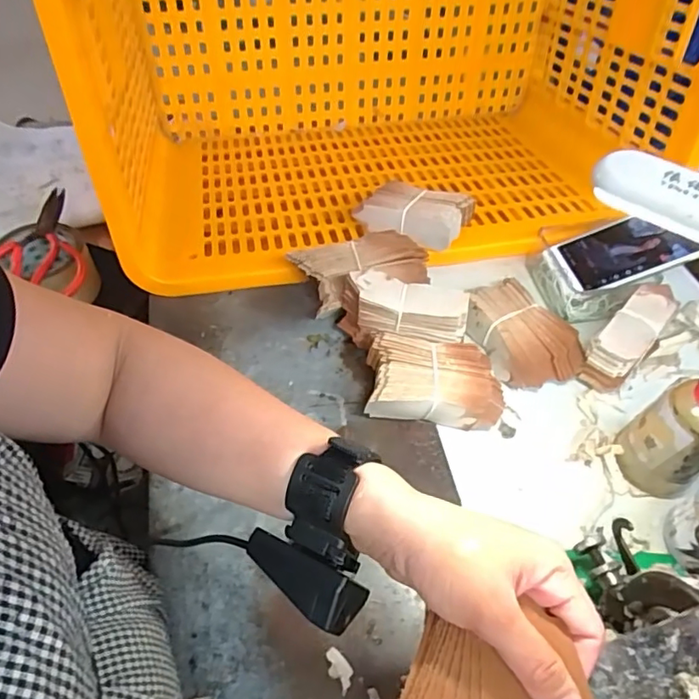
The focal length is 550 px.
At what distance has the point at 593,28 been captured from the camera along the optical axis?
0.726m

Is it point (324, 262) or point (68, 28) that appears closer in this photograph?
point (68, 28)

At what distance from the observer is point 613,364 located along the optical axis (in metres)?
0.499

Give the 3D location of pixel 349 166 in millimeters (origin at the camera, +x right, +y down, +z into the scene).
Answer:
(-1, -252, 776)

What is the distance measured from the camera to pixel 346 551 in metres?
0.295

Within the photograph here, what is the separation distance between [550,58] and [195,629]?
86.6cm

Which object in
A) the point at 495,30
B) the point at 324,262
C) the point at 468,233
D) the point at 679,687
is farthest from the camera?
the point at 495,30

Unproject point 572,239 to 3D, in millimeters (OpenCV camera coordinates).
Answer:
(241, -119, 607)

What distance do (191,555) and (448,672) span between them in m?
0.249

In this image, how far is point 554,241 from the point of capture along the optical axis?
62.2 cm

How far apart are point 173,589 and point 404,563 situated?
0.746 feet

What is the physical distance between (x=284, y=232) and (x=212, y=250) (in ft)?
0.275

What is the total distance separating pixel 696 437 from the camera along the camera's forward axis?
1.341ft

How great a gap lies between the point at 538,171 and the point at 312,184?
0.301 m

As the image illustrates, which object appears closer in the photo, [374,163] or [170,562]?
[170,562]

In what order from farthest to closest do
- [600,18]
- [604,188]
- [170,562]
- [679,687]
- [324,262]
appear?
[600,18], [324,262], [170,562], [679,687], [604,188]

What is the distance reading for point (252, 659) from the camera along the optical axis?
384 millimetres

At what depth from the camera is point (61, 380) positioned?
0.293 metres

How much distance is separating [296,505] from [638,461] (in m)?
0.314

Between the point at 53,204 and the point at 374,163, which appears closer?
the point at 53,204

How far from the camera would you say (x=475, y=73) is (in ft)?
2.843

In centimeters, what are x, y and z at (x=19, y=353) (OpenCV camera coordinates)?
(-16.2, 0.2, 26.9)

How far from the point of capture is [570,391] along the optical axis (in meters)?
0.529
